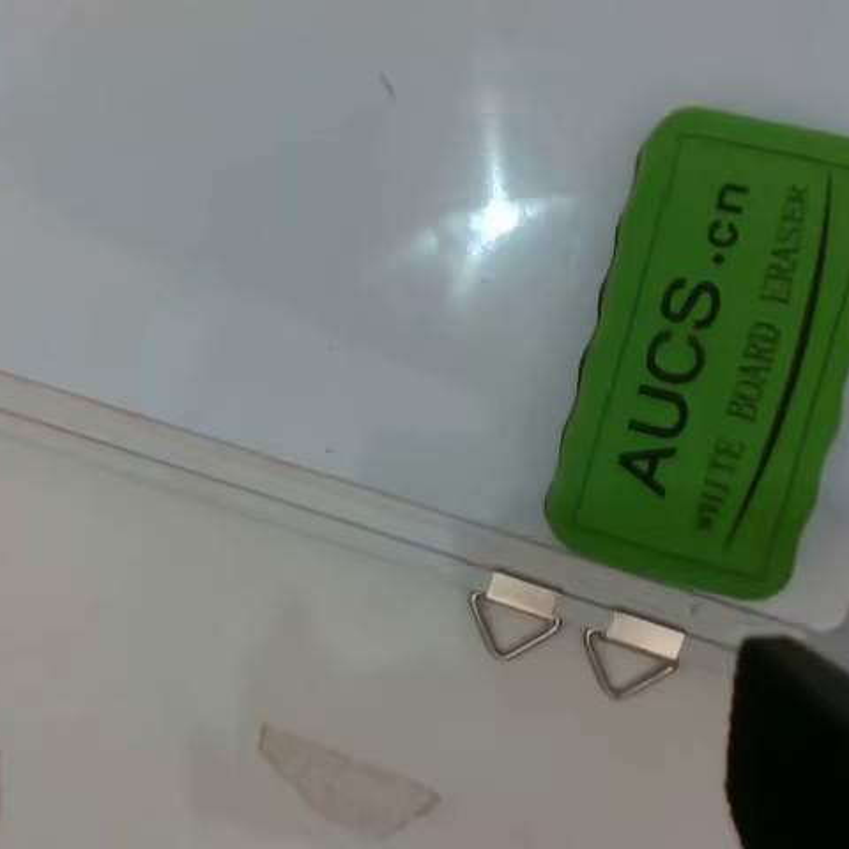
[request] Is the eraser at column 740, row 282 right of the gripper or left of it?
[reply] right
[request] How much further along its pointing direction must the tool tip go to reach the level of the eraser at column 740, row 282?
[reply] 154 millimeters
